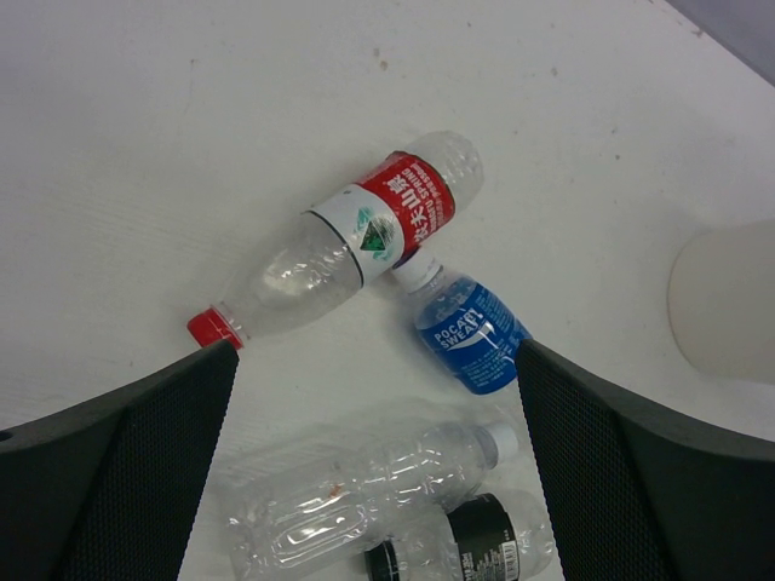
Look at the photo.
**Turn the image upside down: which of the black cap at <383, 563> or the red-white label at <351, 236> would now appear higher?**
the black cap

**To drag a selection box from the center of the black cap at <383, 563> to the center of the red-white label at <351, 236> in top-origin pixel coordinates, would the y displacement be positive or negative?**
negative

